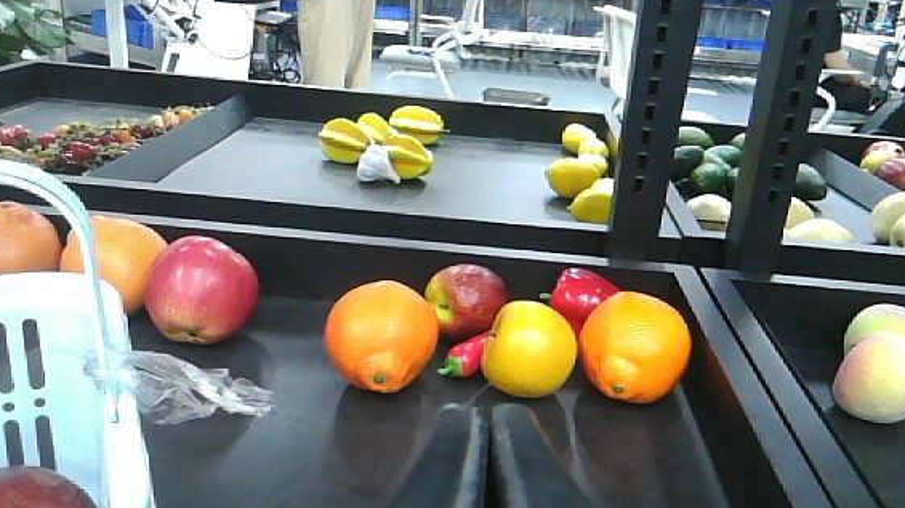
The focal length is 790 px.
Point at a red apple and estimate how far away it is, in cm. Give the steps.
Position in the image: (202, 295)
Endpoints: (149, 278), (254, 304)
Size in pixels = √((254 − 149)² + (304 − 278)²) = 108 px
Actual size ≈ 9.2 cm
Distance from the camera = focal length × actual size ÷ size in pixels = 790 × 9.2 ÷ 108 = 67.3 cm
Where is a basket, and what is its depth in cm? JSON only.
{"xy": [48, 324], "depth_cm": 47.3}
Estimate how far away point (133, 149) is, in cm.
113.8
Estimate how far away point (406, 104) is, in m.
1.562
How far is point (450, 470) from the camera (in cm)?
9.5
